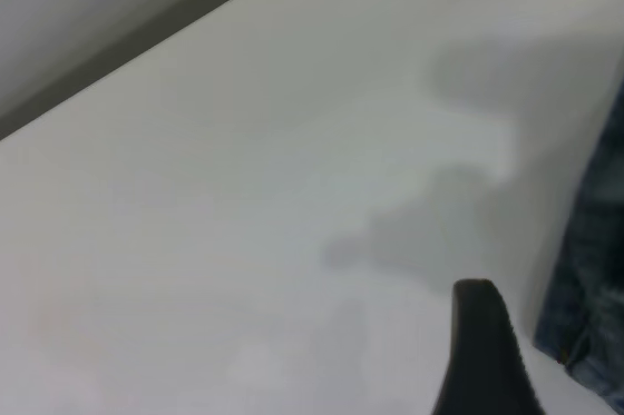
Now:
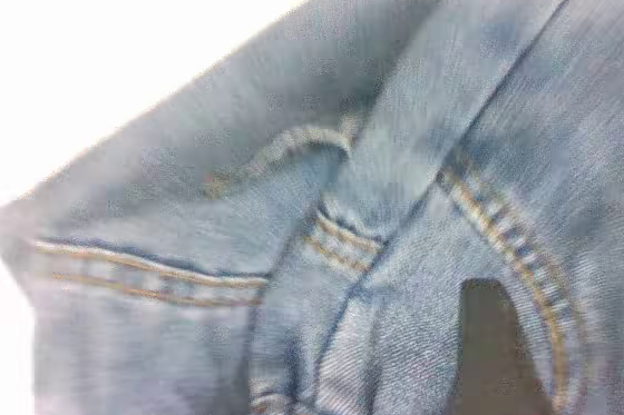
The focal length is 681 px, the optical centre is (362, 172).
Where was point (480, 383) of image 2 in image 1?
on the gripper
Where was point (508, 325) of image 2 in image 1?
on the gripper
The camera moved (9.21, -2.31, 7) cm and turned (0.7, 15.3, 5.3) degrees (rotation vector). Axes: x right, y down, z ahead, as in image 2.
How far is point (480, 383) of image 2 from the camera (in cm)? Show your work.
Match in image 1: it moves with the camera, so can't triangulate
Estimated depth ≈ 9.2 cm
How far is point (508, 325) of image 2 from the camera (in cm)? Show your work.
Match in image 1: it moves with the camera, so can't triangulate
Estimated depth ≈ 10.6 cm
